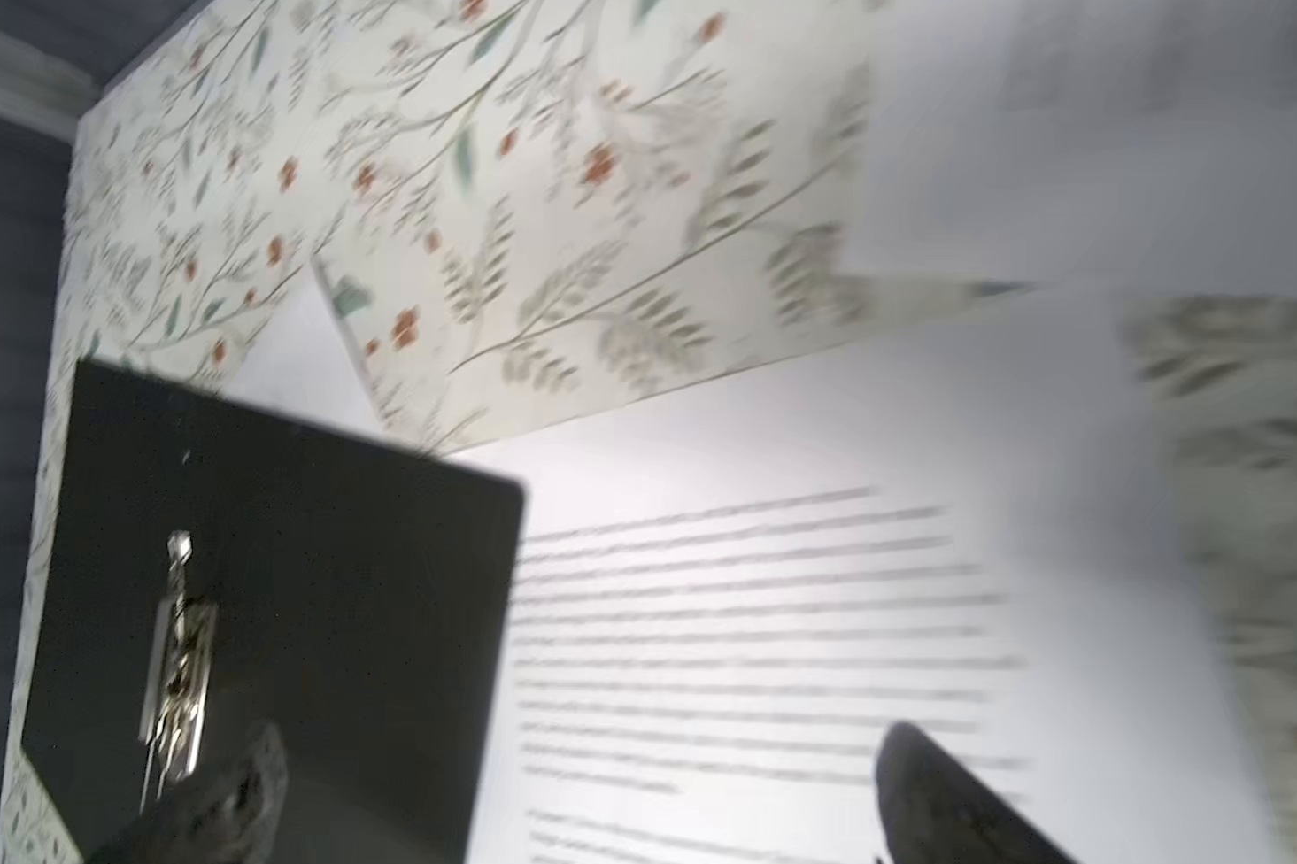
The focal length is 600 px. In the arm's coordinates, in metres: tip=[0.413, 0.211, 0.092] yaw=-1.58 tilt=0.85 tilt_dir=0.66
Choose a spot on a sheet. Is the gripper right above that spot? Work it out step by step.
Sheet: pixel (835, 543)
Spot straight below the gripper: (751, 661)
Offset right in the image ≈ 0.024 m
Offset up in the image ≈ 0.029 m
Image right, in the arm's axes = (cos(yaw), sin(yaw)) = (cos(-1.58), sin(-1.58)) = (-0.009, -1.000)
Image up, in the arm's axes = (-sin(yaw), cos(yaw)) = (1.000, -0.009)
Move = offset right · image right + offset up · image up = 0.024 · (-0.009, -1.000) + 0.029 · (1.000, -0.009) = (0.029, -0.024) m
New position = tip + move = (0.413, 0.211) + (0.029, -0.024) = (0.442, 0.187) m
Distance to move = √(0.029² + (-0.024)²) = 0.038 m
Lined up (within 0.02 m)? 0.038 ≥ 0.02, so no
